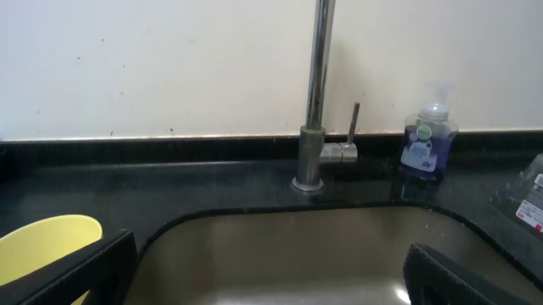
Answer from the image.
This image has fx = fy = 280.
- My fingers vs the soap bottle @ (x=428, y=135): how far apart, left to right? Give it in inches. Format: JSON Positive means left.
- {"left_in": -9.9}
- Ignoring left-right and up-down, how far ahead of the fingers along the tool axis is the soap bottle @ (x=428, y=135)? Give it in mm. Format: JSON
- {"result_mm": 346}
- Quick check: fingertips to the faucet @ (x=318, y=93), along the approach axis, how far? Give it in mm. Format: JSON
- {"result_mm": 306}
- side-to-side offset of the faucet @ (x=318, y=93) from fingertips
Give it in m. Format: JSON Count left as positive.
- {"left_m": -0.060}
